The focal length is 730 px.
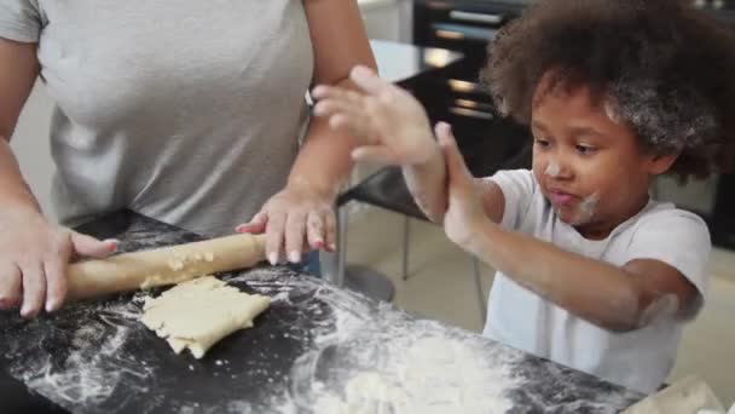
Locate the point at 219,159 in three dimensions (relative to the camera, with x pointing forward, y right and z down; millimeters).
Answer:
(1008, -205, -66)

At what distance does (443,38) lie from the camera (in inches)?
113

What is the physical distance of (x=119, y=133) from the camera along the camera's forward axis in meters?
0.96

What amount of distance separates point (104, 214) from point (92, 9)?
31 centimetres

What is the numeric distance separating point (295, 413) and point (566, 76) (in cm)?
48

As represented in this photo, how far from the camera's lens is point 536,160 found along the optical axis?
0.88m

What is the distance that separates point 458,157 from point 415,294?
64.6 inches

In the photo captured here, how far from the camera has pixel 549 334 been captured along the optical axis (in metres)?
0.96

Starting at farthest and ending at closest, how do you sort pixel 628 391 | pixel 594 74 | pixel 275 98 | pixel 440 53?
pixel 440 53 > pixel 275 98 > pixel 594 74 > pixel 628 391

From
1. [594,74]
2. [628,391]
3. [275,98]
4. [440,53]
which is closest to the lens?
[628,391]

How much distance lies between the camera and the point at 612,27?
837mm

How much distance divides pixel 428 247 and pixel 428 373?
6.18 feet

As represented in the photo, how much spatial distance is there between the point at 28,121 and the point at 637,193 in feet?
5.46

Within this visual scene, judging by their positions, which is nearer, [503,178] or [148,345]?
[148,345]

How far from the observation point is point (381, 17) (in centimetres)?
290

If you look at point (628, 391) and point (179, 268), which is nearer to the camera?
point (628, 391)

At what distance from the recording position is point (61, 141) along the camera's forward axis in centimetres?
103

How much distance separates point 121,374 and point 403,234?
2.01 meters

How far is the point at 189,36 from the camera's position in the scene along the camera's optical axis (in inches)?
36.4

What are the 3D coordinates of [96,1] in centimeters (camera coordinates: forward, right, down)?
(90, -34, -25)

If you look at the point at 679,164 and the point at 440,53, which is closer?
the point at 679,164

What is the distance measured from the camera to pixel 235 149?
1.00 meters

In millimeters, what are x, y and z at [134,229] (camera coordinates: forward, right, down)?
(1031, -329, 32)
